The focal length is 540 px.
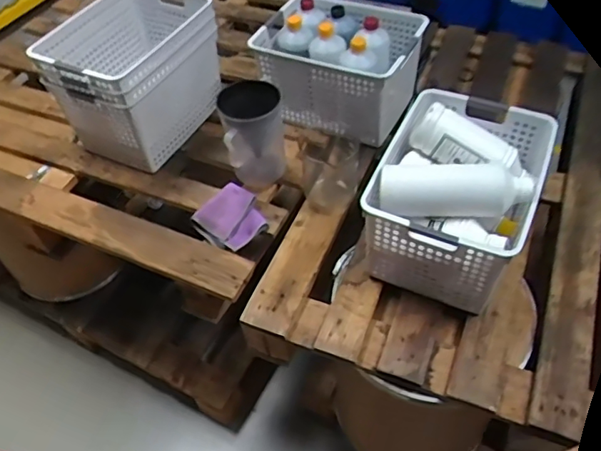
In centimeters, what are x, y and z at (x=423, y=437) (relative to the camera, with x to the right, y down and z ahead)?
(28.7, 49.5, 125.8)

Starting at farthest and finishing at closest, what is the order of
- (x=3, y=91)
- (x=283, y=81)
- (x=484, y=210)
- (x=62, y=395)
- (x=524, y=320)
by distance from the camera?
(x=62, y=395), (x=3, y=91), (x=283, y=81), (x=524, y=320), (x=484, y=210)

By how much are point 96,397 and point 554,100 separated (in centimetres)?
176.3

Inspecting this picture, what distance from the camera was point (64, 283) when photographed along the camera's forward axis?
1627 mm

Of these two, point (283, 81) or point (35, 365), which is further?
point (35, 365)

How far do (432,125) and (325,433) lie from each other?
100.6cm

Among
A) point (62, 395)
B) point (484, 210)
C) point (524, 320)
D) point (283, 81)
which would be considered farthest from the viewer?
point (62, 395)

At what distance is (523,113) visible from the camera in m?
1.01

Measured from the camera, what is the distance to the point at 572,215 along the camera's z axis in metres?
1.06

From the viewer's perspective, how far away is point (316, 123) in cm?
130.8

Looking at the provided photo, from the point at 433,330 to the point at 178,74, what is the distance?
76.0 cm

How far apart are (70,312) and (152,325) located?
0.854ft

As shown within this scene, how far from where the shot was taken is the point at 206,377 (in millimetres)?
1504

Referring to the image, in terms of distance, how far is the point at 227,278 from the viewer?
41.91 inches

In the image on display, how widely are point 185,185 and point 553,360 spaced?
825 mm

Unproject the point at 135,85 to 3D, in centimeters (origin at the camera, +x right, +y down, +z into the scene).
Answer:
(-33.2, -28.1, 108.4)

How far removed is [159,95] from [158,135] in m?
0.10

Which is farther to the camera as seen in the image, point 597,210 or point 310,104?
point 310,104

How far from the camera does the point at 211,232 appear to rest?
113.1 centimetres

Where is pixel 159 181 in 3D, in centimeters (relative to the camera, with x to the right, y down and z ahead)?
(-32.5, -10.1, 124.1)

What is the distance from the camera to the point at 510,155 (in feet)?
3.10

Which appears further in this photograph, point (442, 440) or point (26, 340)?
point (26, 340)

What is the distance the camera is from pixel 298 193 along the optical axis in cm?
124.1
